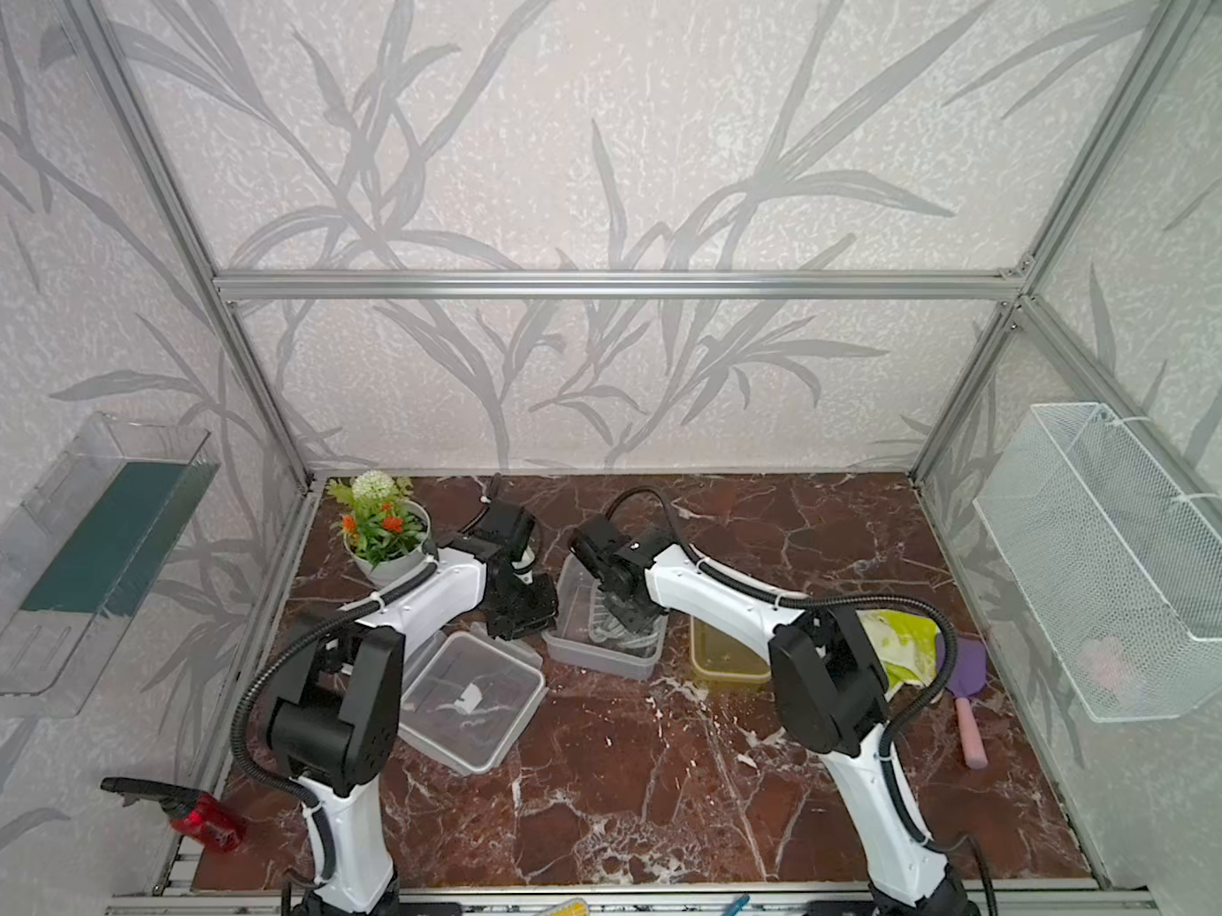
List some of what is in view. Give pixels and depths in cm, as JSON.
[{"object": "clear lunch box lid", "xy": [473, 703], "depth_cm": 94.4}, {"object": "purple pink toy shovel", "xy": [967, 678], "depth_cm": 95.7}, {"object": "red black spray bottle", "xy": [201, 819], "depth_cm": 75.1}, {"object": "green artificial plant with flowers", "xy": [378, 522], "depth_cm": 94.3}]
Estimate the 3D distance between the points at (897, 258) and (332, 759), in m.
0.984
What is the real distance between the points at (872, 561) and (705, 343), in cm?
46.4
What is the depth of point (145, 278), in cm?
84.7
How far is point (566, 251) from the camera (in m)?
0.941
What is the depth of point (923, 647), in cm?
96.9
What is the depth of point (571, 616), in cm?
103.6
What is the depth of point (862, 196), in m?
0.887
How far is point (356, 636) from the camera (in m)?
0.540
